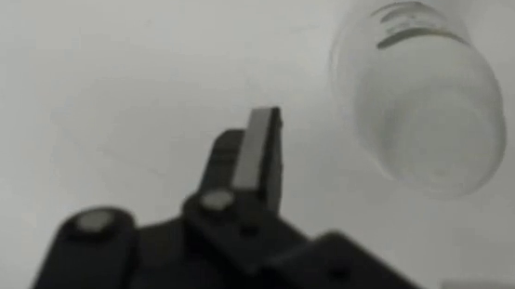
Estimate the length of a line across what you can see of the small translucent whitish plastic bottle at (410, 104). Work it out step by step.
Physical size ≈ 3.3 cm
Opposite edges: (358, 138), (482, 58)
Apparent size = sqrt((482 - 358)^2 + (138 - 58)^2) = 148 px
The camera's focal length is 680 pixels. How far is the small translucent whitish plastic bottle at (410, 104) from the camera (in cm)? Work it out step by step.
Distance from the camera = focal length * physical size / apparent size = 680 * 3.3 / 148 = 15.2 cm
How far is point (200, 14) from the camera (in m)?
0.215
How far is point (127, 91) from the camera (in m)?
0.222
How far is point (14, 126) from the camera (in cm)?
22.6
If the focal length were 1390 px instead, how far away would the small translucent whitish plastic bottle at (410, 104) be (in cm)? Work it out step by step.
Distance from the camera = focal length * physical size / apparent size = 1390 * 3.3 / 148 = 31.0 cm
